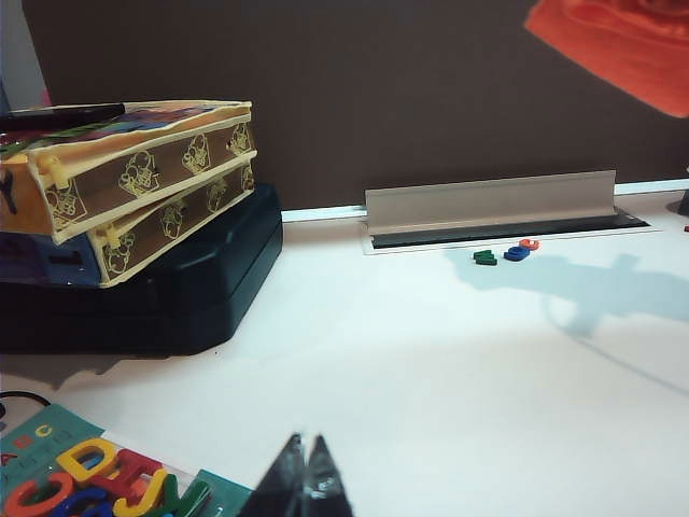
Using the gripper's own axes, the move from the fingertips to the orange cloth at (632, 42) is 221 mm to the right, 43 mm up and 350 mm forward.
